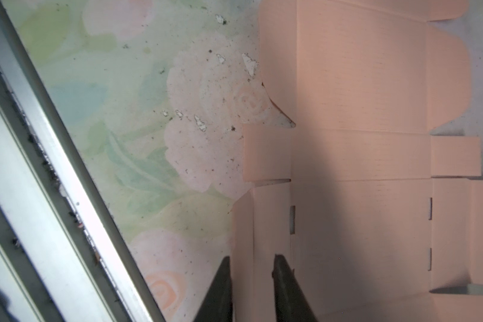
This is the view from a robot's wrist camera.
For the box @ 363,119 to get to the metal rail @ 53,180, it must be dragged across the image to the left.
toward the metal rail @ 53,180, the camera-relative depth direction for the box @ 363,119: closer
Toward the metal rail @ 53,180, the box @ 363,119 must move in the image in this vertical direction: down.
